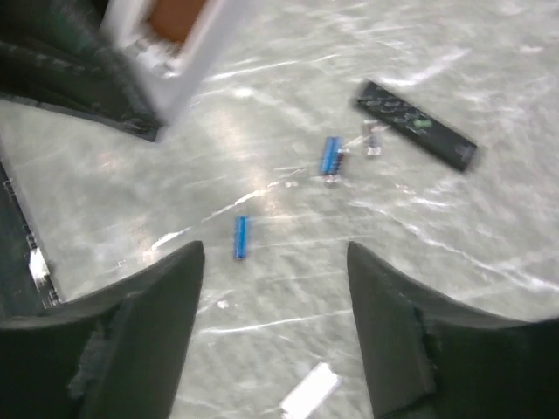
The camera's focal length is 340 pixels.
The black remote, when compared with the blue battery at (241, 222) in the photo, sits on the right.
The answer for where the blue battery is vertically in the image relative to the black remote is down.
